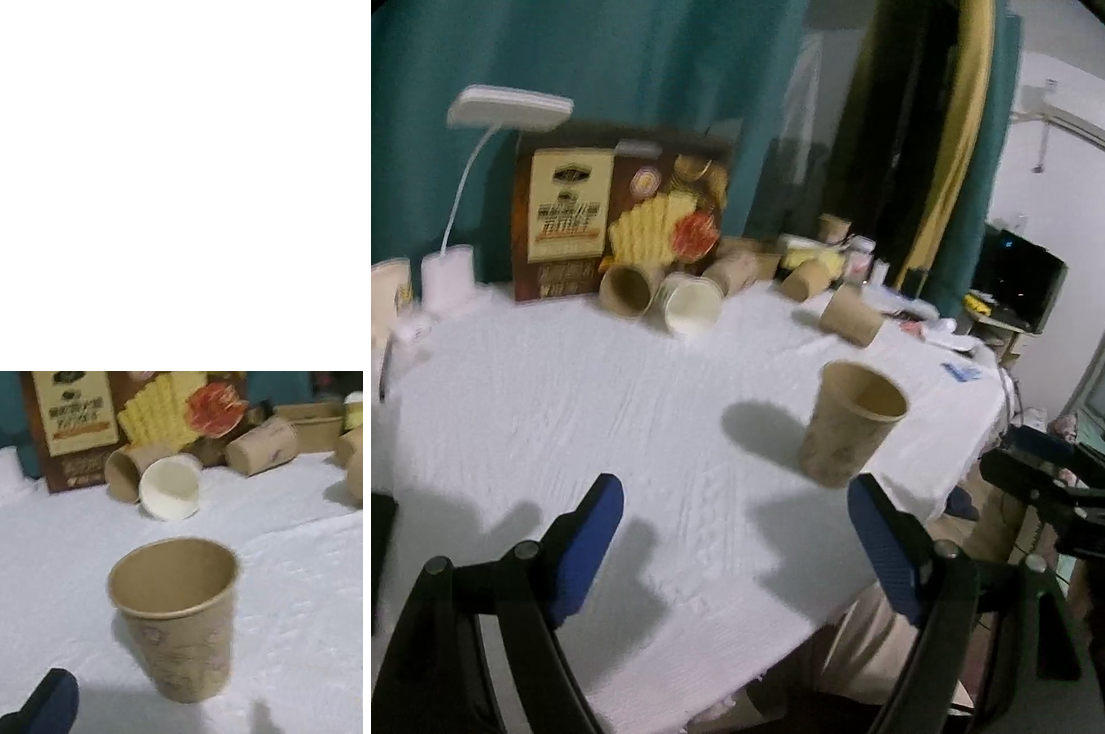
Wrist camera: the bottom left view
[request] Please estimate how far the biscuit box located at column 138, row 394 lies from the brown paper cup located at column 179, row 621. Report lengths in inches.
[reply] 17.0
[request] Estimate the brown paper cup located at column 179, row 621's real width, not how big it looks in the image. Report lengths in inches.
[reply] 2.4
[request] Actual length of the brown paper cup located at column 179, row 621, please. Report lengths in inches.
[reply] 3.9
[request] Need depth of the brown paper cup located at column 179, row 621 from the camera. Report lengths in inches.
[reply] 7.3
